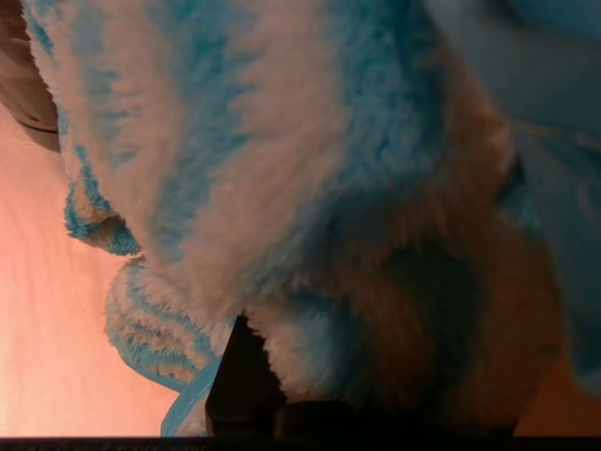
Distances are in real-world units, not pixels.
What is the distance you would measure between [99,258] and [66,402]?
9.4 cm

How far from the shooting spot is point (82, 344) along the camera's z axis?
0.26 m

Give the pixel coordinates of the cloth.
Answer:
(292,188)

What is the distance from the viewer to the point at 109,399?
0.24 metres

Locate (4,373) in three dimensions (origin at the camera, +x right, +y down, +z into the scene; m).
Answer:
(-0.181, 0.091, 0.247)

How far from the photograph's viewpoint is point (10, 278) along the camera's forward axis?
0.28m

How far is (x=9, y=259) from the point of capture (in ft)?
0.92

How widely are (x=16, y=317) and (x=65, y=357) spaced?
0.04 m

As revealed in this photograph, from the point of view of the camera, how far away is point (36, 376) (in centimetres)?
24.8

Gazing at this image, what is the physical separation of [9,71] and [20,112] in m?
0.03

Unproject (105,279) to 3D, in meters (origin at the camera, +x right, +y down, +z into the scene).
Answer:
(-0.134, 0.037, 0.277)

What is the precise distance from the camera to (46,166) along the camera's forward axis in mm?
318

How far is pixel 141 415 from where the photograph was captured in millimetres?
241

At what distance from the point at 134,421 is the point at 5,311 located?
11.4 cm

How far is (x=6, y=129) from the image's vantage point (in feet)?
1.09
